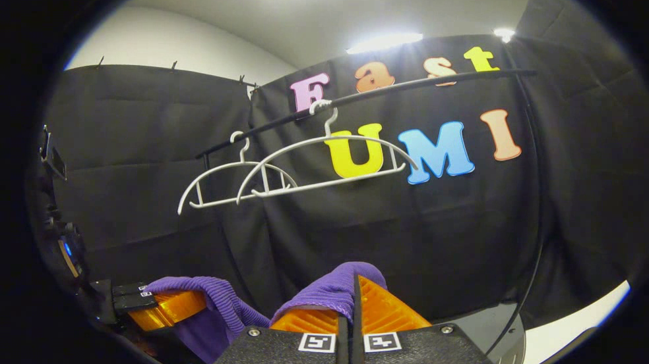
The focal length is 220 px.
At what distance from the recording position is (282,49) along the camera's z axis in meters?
2.433

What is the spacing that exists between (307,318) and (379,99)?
1166 millimetres

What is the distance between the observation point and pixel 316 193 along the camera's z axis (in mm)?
1143

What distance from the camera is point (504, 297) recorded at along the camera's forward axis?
2.430 ft

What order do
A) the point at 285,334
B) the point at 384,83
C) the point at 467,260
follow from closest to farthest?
the point at 285,334 → the point at 467,260 → the point at 384,83

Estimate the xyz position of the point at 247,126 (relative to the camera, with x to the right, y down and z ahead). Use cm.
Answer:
(-54.0, -43.2, 134.9)

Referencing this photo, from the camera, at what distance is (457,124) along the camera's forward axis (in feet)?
2.845

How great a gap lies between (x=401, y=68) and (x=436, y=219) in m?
0.982

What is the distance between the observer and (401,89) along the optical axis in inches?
13.79

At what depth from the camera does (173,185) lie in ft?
2.709

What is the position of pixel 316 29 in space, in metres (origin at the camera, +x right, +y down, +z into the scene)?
(-0.176, -2.171, 1.989)

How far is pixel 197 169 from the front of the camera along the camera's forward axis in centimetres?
96.1

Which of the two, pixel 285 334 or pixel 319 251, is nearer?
pixel 285 334

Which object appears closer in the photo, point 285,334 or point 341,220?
point 285,334

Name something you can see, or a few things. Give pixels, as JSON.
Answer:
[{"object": "cloth", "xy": [216, 312]}]

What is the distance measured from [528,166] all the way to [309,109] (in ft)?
3.473

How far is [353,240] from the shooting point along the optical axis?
1057 millimetres

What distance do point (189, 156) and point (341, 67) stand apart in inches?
42.12
